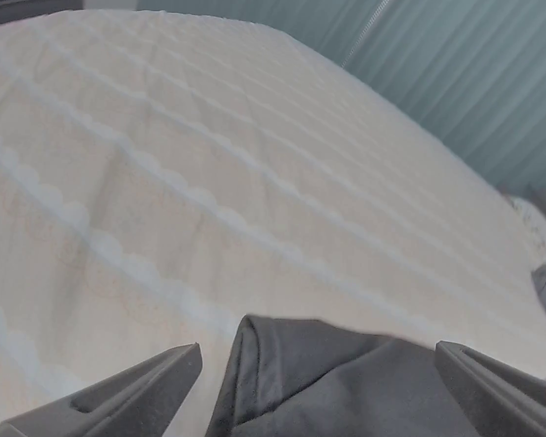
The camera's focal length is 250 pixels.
How much distance separates the camera from the spot at pixel (318, 297)? Answer in inches. No need to be exact.

Approx. 7 inches

The spot at pixel (214, 25) and the spot at pixel (384, 314): which one is nearer to the camera?

The spot at pixel (384, 314)

Of the spot at pixel (152, 136) and the spot at pixel (443, 223), which lies nearer to the camera?

The spot at pixel (152, 136)

Give me the range from the camera to the spot at pixel (415, 72). Answer in inches. No need to be exact.

Approx. 47 inches

So how far away from us is the spot at pixel (386, 385) in this picture? Answer in inches. No need to be exact.

Approx. 5 inches

How much is the distance from the spot at pixel (384, 314) to the spot at pixel (386, 385)? Answer in inches. No need to be exact.

Approx. 3 inches

Any idea how far the spot at pixel (214, 25) is from the spot at pixel (318, 297)? Answer in inches. No need to be exact.

Approx. 30 inches

